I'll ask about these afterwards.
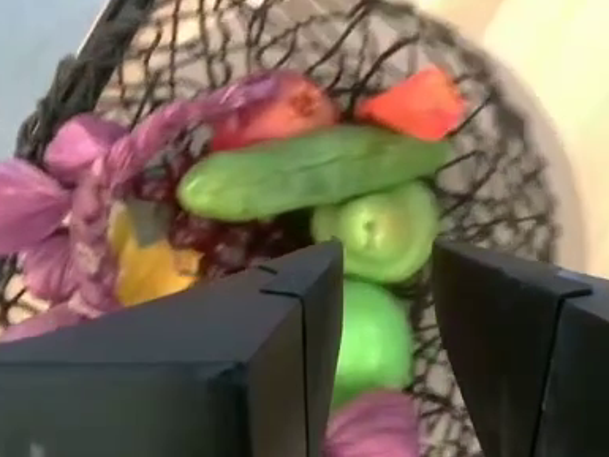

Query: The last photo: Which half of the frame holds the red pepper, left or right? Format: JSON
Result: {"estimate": "right"}
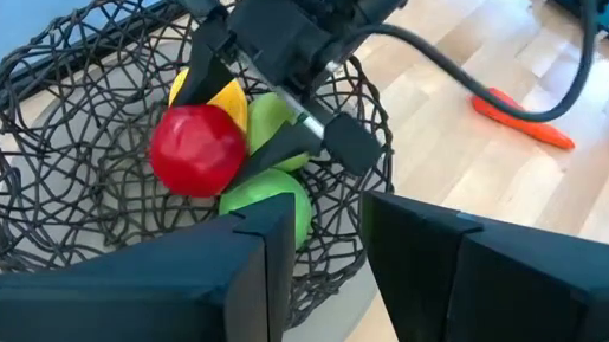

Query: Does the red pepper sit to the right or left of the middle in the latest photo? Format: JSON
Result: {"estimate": "left"}
